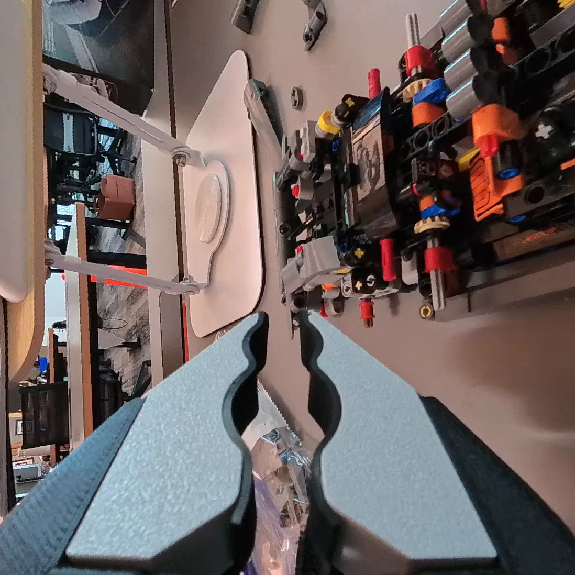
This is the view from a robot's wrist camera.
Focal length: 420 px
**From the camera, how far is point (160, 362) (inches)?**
approx. 22.8 inches

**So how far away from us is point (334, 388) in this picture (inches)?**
approx. 3.7 inches

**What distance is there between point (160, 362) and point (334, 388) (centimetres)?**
approx. 52.9 centimetres

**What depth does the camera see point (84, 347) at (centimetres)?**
approx. 159.5 centimetres

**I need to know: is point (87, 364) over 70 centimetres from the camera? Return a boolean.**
true

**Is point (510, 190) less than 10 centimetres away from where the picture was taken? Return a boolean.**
false

